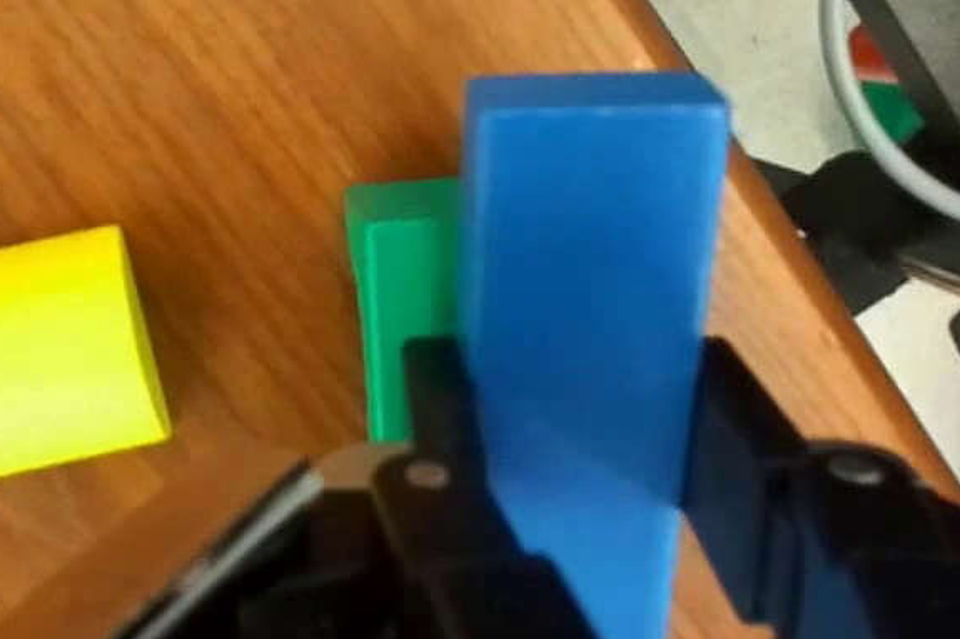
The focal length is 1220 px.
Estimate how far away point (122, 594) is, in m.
0.104
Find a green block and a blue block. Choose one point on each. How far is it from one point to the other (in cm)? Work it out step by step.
Green block: pixel (403, 304), depth ≈ 17.3 cm
Blue block: pixel (593, 231), depth ≈ 15.2 cm
Gap in the image plane ≈ 2.5 cm
Depth gap = 17.3 − 15.2 = 2.1 cm
Distance = √(gap in the image plane² + depth gap²) = √(2.5² + 2.1²) = 3.3 cm
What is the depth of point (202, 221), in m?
0.210
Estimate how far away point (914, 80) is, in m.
0.274
